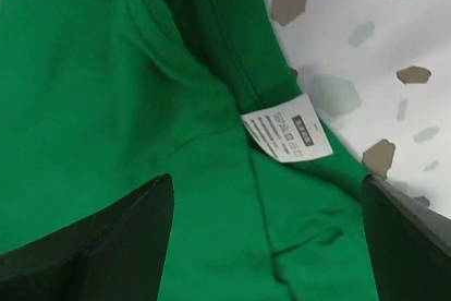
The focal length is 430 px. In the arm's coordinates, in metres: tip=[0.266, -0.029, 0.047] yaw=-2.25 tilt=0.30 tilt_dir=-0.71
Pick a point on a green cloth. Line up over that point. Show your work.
Green cloth: at (44, 128)
Going straight down, the gripper lands at: (266, 126)
Offset right in the picture ~ -0.090 m
Offset up in the picture ~ 0.005 m
Picture right, in the arm's axes = (cos(yaw), sin(yaw)) = (cos(-2.25), sin(-2.25)) = (-0.628, -0.778)
Picture up, in the arm's axes = (-sin(yaw), cos(yaw)) = (0.778, -0.628)
Move = offset right * picture right + offset up * picture up = -0.090 * (-0.628, -0.778) + 0.005 * (0.778, -0.628) = (0.060, 0.067) m
Target = tip + move = (0.266, -0.029) + (0.060, 0.067) = (0.326, 0.038) m
Length of the move = sqrt(0.060**2 + 0.067**2) = 0.090 m
Lined up before the move (within 0.02 m)? 0.090 >= 0.02, so no
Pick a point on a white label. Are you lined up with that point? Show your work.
White label: at (287, 128)
Going straight down, the gripper lands at: (266, 126)
Offset right in the picture ~ 0.008 m
Offset up in the picture ~ -0.001 m
Picture right, in the arm's axes = (cos(yaw), sin(yaw)) = (cos(-2.25), sin(-2.25)) = (-0.628, -0.778)
Picture up, in the arm's axes = (-sin(yaw), cos(yaw)) = (0.778, -0.628)
Move = offset right * picture right + offset up * picture up = 0.008 * (-0.628, -0.778) + (-0.001) * (0.778, -0.628) = (-0.006, -0.006) m
Target = tip + move = (0.266, -0.029) + (-0.006, -0.006) = (0.260, -0.035) m
Length of the move = sqrt((-0.006)**2 + (-0.006)**2) = 0.008 m
Lined up (within 0.02 m)? 0.008 < 0.02, so yes
